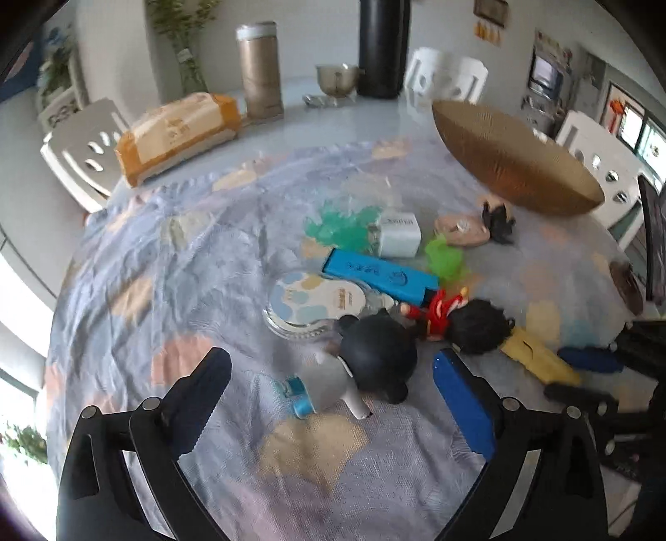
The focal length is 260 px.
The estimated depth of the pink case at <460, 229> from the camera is 19.5 centimetres.
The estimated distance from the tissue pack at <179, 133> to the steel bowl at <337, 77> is 38.4 centimetres.
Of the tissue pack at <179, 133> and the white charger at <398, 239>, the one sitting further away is the tissue pack.
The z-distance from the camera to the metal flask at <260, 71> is 31.3 centimetres.
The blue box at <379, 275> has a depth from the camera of 16.3 centimetres.
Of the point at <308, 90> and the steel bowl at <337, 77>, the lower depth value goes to the steel bowl at <337, 77>.
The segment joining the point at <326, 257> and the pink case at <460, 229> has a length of 11.8 centimetres.
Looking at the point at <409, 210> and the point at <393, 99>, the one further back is the point at <393, 99>.
